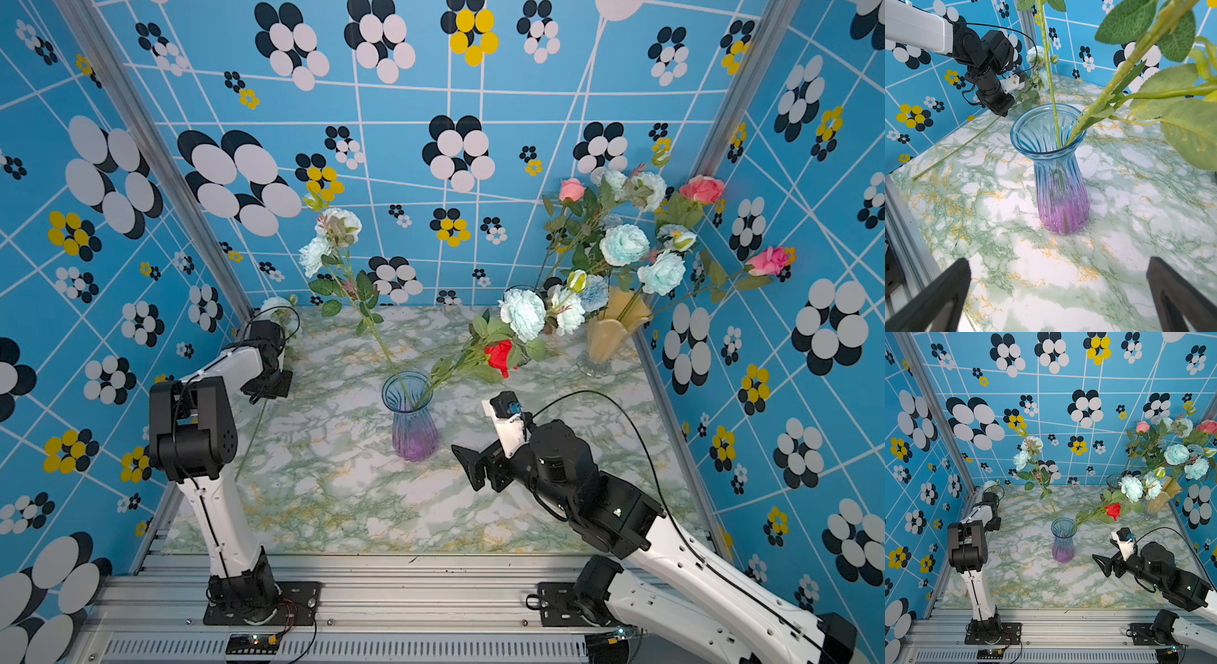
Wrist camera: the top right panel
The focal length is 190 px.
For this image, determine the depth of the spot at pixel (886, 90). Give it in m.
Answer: 0.542
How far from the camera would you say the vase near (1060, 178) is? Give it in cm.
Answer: 26.8
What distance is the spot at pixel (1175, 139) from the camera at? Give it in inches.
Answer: 4.7
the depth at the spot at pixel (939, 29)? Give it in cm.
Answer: 33.4
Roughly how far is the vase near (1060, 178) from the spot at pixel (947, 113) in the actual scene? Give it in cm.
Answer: 61.4
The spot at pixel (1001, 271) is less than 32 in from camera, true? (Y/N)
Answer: Y
